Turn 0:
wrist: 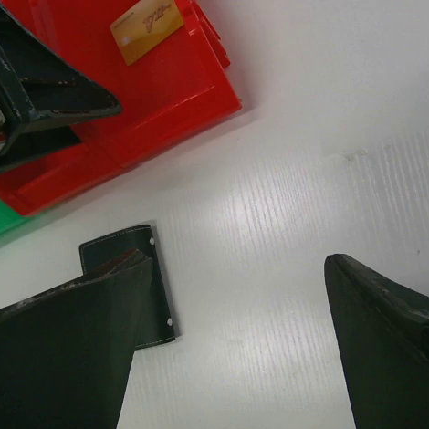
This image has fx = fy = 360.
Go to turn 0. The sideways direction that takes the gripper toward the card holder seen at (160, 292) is left.
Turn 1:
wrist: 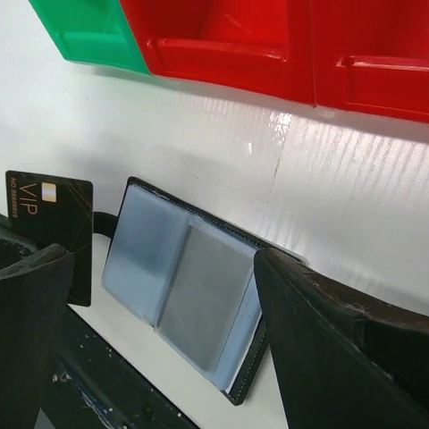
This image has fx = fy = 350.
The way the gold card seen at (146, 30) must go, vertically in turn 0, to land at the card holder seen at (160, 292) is down.
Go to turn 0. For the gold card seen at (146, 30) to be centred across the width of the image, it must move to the right.
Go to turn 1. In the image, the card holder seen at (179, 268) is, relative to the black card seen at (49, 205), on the right.
